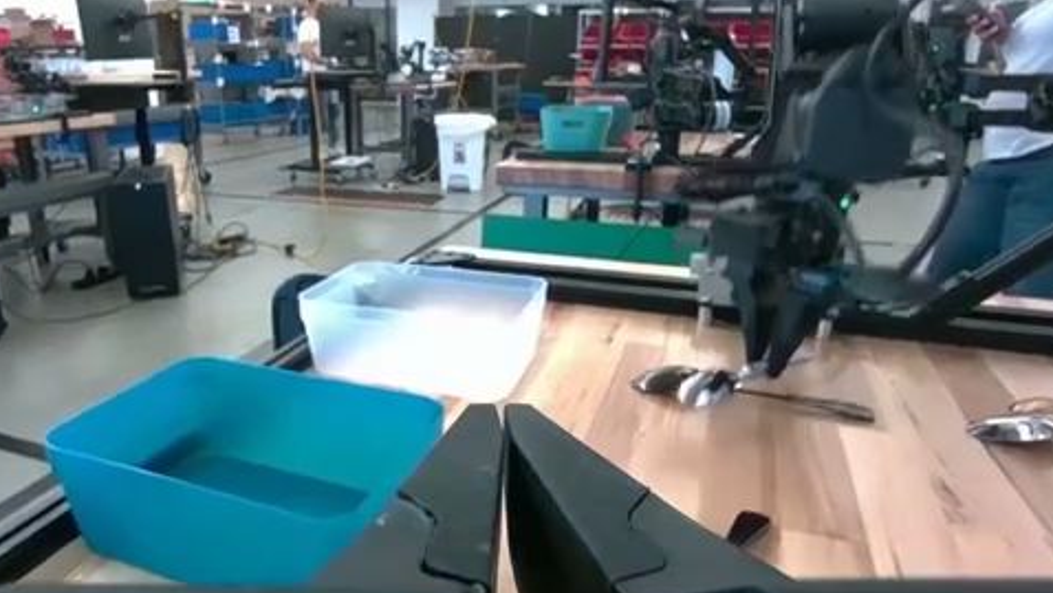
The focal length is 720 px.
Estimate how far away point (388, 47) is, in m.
4.988
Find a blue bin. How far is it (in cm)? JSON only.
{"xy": [573, 122], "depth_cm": 189.1}
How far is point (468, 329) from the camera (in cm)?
53.5
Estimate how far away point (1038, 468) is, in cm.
45.5
